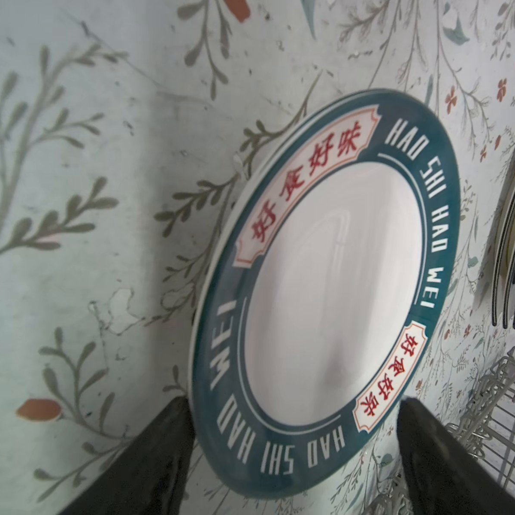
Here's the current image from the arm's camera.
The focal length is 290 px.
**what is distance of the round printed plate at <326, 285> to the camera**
about 0.142 m

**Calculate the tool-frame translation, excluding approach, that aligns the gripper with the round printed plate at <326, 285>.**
right by 0.016 m; up by 0.009 m

